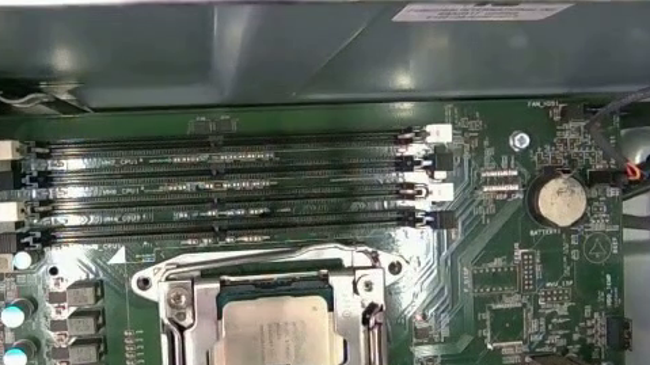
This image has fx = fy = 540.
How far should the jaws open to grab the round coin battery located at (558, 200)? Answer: about 2.4 centimeters
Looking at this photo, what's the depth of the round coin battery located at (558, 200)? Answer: about 20.6 centimeters
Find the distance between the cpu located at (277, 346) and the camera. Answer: about 19.4 centimeters
